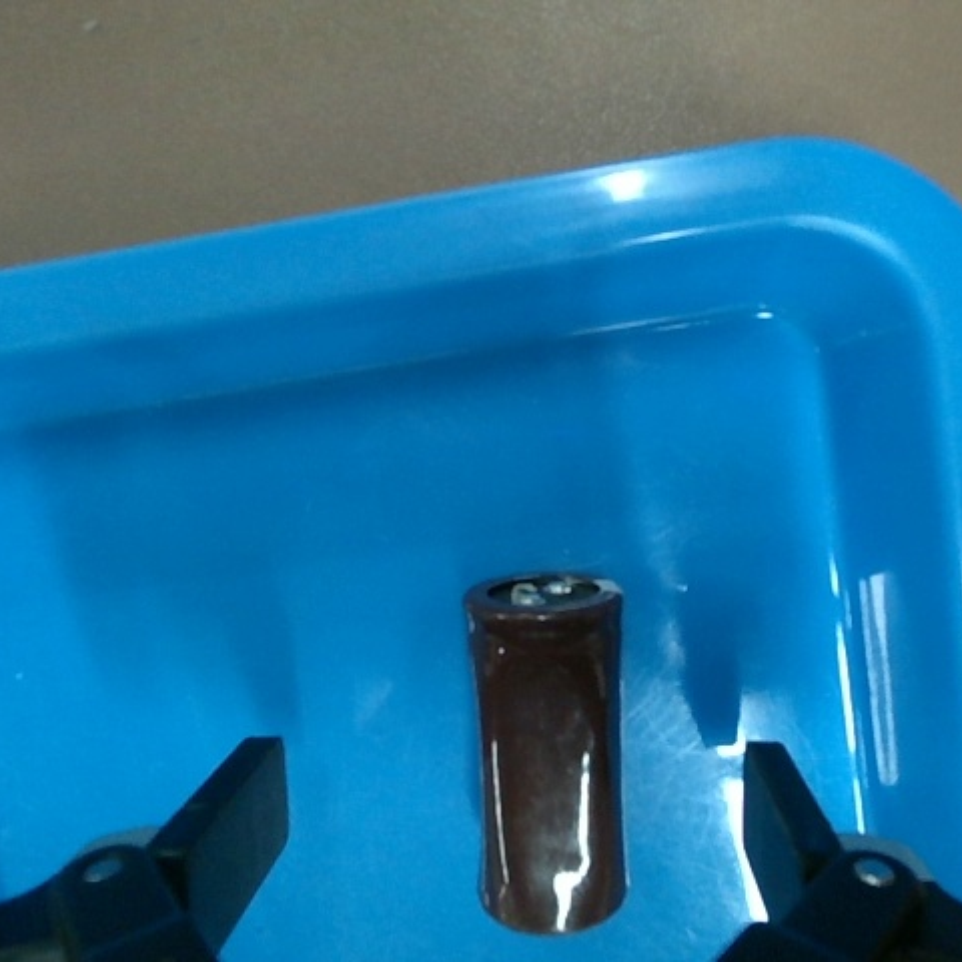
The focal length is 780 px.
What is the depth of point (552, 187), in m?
0.12
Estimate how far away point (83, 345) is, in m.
0.13
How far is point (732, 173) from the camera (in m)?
0.12
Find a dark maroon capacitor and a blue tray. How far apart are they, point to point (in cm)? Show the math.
Dark maroon capacitor: pixel (542, 630), depth ≈ 13.8 cm
Blue tray: pixel (710, 379), depth ≈ 15.5 cm
Offset in the image plane ≈ 5.7 cm
Depth offset = 15.5 − 13.8 = 1.7 cm
Straight-line distance = √(offset in the image plane² + depth offset²) = √(5.7² + 1.7²) = 5.9 cm
